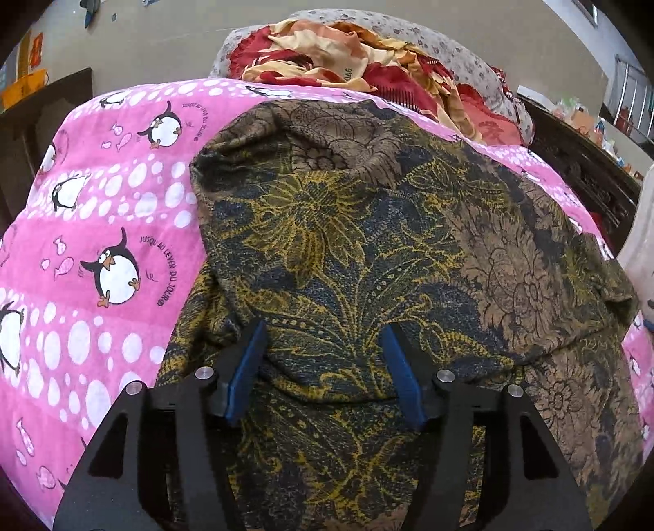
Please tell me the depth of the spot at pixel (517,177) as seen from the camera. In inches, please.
Somewhere near 9.4 in.
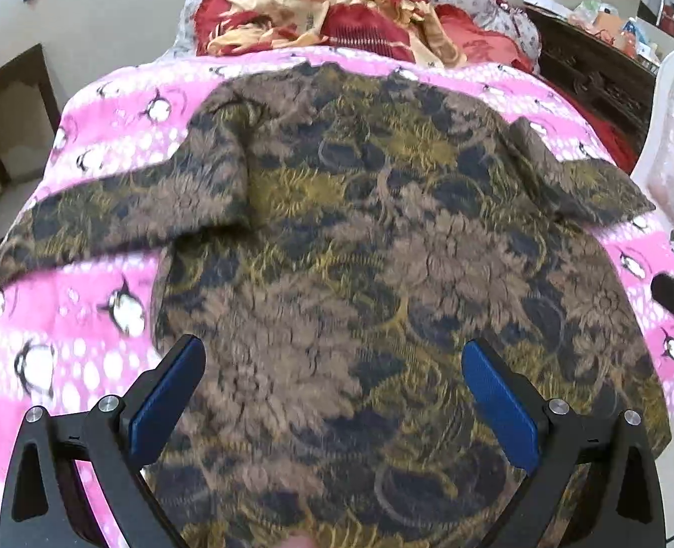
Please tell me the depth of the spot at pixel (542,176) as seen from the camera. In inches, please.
Somewhere near 11.1 in.
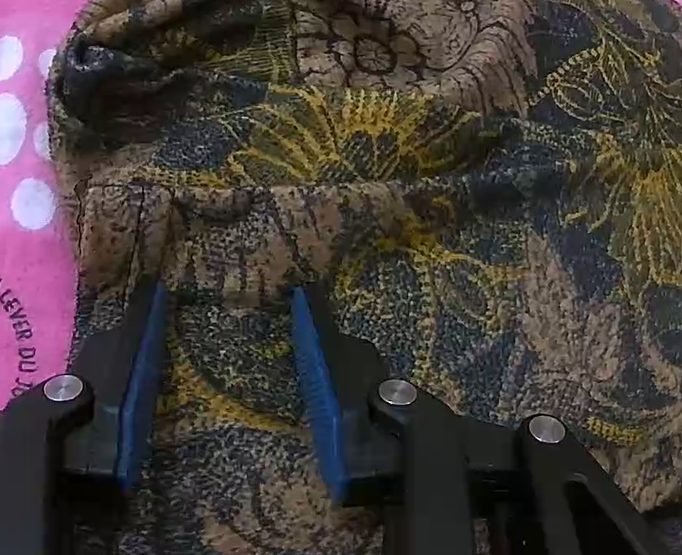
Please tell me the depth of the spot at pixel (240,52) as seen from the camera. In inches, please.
Somewhere near 5.1 in.
